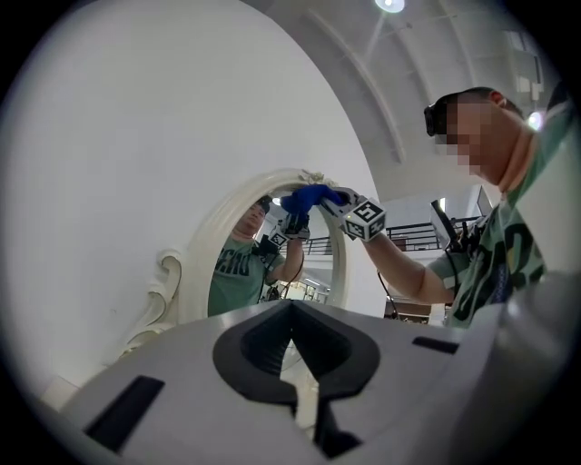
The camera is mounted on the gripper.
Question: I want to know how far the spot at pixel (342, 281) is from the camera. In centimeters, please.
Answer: Close to 51.2 cm.

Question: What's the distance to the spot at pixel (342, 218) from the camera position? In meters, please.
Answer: The depth is 0.319 m.

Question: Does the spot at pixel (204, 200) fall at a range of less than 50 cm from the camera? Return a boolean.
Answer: true

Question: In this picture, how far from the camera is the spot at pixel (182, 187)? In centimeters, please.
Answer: It's about 20.7 cm away.

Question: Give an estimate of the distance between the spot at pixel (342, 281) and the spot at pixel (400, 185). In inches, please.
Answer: It comes to 218.2 in.

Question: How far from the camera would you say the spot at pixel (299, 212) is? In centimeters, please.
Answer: Somewhere near 41.1 cm.

